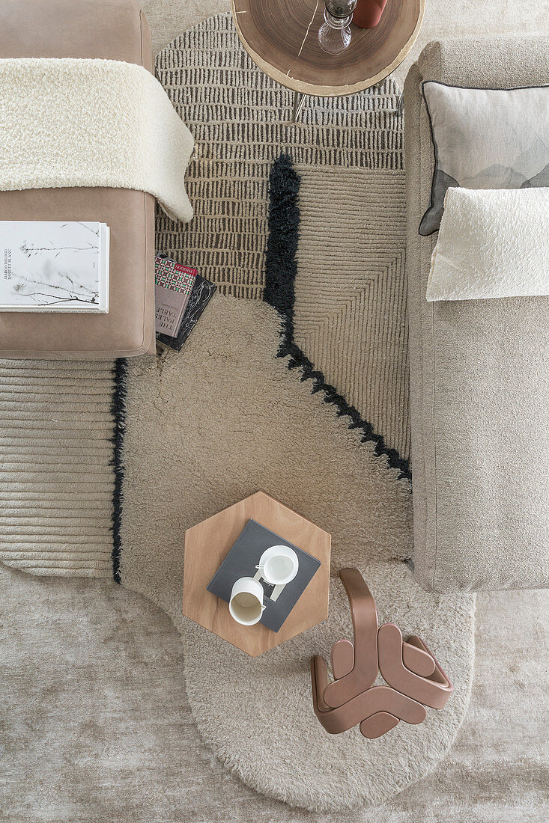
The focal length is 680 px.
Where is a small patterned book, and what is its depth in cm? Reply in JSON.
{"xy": [171, 294], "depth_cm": 195.9}
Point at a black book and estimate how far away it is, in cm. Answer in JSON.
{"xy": [247, 568], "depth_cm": 171.1}
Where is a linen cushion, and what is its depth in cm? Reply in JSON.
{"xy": [491, 245], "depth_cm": 154.8}
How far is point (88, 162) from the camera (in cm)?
158.3
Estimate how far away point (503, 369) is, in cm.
167.5
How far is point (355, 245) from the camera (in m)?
1.996
